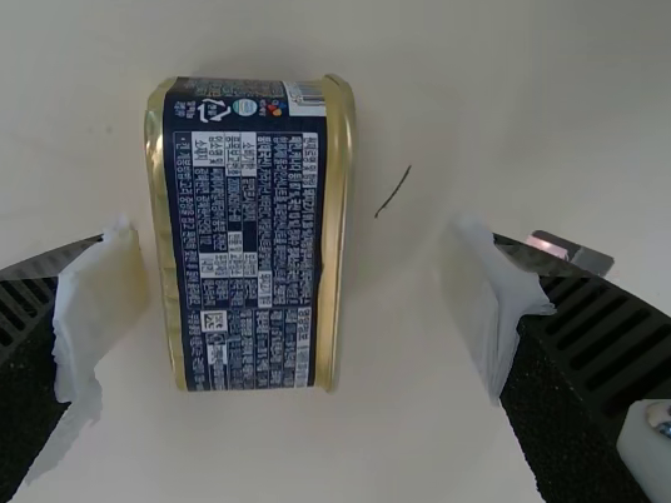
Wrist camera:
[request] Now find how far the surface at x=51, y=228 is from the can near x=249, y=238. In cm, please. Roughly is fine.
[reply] 9 cm
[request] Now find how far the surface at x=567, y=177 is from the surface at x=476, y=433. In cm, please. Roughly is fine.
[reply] 15 cm
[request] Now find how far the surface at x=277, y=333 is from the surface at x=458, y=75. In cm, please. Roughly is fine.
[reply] 11 cm
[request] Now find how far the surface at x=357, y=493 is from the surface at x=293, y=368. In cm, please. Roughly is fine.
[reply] 16 cm
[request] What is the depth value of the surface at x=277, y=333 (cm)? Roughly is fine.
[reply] 15 cm
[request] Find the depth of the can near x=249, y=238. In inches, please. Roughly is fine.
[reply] 5 in
